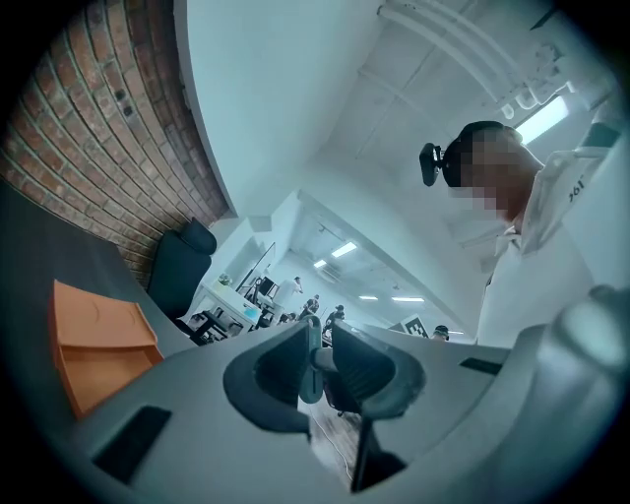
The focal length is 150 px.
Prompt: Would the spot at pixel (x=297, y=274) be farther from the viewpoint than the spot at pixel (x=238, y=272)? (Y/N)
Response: Y

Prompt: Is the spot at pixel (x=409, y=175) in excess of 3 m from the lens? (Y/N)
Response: N

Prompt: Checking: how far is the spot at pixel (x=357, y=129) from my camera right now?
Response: About 1.53 m from the camera.

